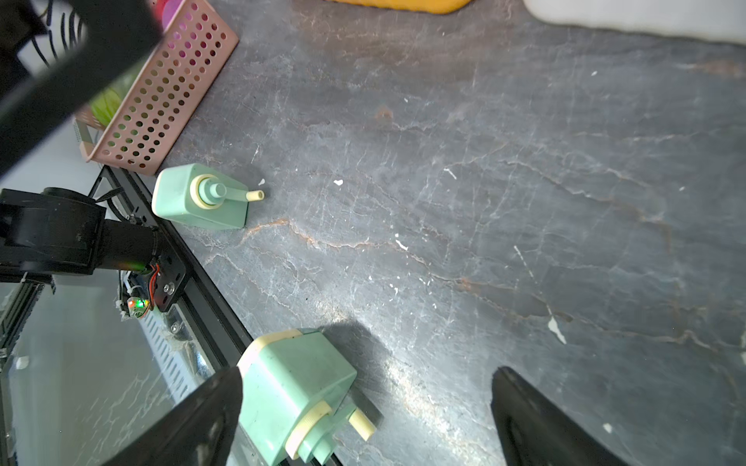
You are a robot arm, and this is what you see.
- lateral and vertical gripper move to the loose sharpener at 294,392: 4.7 cm left; 7.4 cm down
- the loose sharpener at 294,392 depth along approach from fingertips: 4.5 cm
